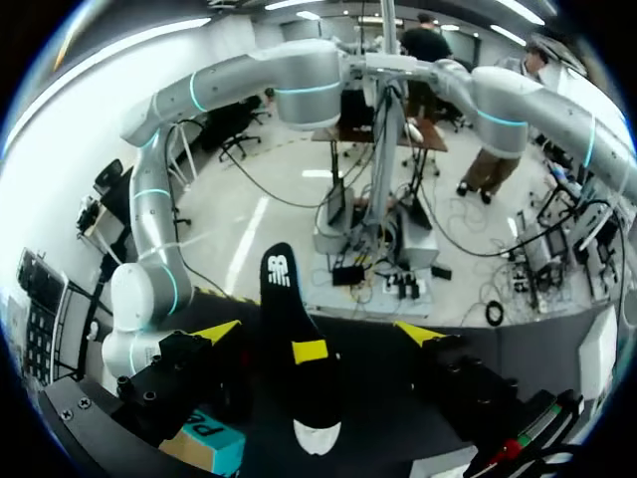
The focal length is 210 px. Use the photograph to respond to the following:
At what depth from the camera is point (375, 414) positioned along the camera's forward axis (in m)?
0.371

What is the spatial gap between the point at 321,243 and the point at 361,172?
3.465 feet

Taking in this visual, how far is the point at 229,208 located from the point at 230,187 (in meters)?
0.351

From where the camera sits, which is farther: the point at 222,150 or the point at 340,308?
the point at 222,150

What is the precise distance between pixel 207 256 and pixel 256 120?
2799 mm

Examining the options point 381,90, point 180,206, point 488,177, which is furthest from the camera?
point 180,206

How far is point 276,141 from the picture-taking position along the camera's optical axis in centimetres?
262.1

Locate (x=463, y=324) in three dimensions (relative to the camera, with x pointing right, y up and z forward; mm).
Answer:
(967, -534, 1098)

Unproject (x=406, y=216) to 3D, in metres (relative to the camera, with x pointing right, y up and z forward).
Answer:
(0.548, 0.176, 1.235)

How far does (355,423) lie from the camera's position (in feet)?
1.189

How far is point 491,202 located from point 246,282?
8.063ft

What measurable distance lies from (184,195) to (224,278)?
4.910 ft

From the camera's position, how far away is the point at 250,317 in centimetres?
56.3

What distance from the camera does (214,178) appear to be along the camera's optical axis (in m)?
2.323

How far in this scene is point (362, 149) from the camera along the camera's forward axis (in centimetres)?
218.3

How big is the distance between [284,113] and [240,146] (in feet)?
8.545

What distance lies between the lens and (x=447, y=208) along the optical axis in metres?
1.643

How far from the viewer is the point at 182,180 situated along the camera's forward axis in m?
2.332

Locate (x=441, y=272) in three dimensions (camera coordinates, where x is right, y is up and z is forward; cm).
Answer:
(86.6, -19.7, 130.6)

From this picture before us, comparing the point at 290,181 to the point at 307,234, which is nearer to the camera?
the point at 307,234

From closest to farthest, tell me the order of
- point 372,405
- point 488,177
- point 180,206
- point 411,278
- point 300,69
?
point 300,69 < point 372,405 < point 411,278 < point 488,177 < point 180,206

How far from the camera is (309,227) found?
1.698 m

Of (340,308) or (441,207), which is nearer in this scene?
(340,308)
